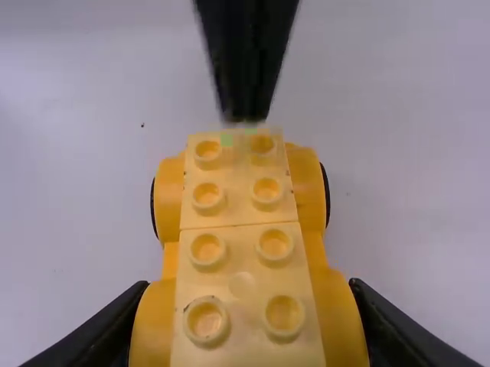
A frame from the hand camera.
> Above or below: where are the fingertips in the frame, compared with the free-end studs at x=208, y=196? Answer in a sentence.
The fingertips appear below the free-end studs at x=208, y=196 in the frame.
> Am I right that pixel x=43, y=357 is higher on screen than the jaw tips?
No.
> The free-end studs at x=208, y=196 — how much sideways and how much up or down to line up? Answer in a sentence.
Jog 0.4 inches to the left and 1.3 inches up.
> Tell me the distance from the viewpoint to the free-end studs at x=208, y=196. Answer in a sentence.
It's 3.3 inches away.
